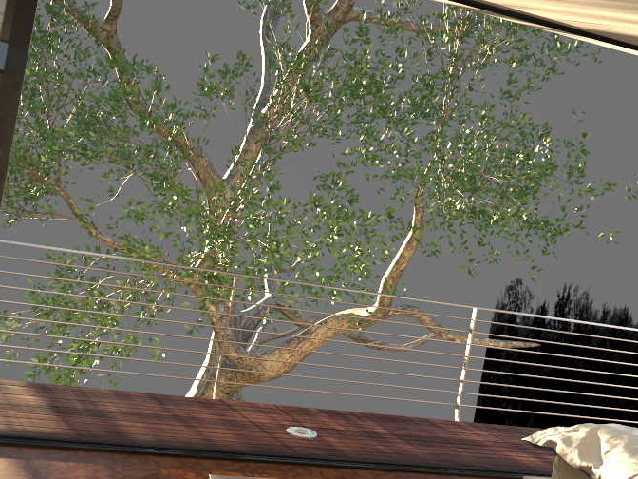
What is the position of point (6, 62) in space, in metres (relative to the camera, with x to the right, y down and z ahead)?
(-1.37, -0.78, 3.71)

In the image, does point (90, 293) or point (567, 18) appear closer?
point (567, 18)

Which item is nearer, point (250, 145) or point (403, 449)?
point (403, 449)

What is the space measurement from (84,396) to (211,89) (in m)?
4.29

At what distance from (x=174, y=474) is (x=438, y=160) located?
493cm

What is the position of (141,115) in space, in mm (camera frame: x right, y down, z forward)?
(-1722, -1212, 8203)

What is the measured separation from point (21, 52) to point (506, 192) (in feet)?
19.1

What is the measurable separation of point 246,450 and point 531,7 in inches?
103

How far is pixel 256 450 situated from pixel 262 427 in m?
0.41

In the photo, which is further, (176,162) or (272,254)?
(176,162)

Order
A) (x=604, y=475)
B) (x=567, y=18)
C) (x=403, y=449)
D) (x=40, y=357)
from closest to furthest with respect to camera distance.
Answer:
(x=604, y=475) → (x=567, y=18) → (x=403, y=449) → (x=40, y=357)

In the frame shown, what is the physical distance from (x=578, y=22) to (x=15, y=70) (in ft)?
8.81

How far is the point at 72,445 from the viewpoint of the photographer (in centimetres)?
401

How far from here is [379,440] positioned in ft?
16.1

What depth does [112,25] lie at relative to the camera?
452 inches

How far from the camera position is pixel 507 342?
43.0 ft

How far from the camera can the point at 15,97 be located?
374cm

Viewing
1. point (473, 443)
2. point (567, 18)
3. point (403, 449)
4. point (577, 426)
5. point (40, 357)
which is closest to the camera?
point (577, 426)

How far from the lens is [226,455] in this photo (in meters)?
4.22

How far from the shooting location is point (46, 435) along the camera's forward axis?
409cm

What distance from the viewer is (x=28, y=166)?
894 cm

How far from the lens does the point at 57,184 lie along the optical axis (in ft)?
34.2

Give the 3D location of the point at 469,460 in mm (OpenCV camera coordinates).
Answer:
(857, 1252, 4834)
